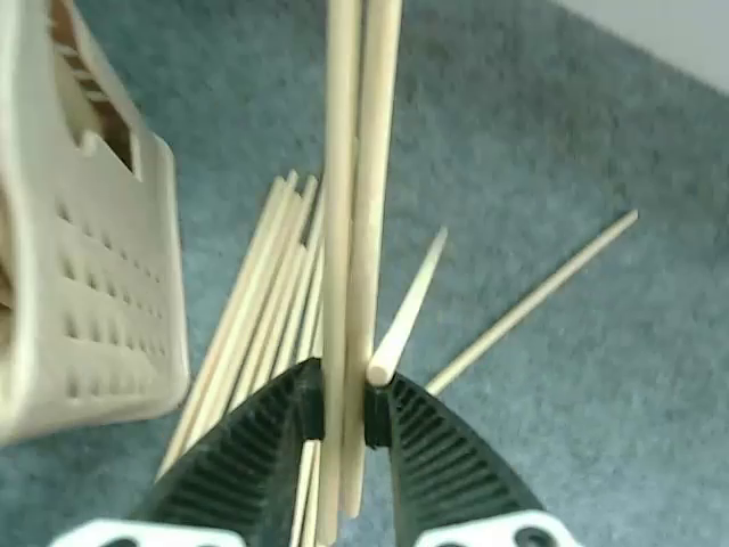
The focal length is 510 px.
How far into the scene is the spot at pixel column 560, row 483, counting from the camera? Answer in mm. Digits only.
273
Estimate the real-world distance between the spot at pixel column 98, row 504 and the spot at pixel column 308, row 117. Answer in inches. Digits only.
8.7
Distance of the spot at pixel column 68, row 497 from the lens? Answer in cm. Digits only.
23.9
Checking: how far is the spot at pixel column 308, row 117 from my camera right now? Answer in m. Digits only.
0.288
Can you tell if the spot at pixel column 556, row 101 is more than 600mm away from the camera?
Nope.
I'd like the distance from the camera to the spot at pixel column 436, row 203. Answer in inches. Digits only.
11.5
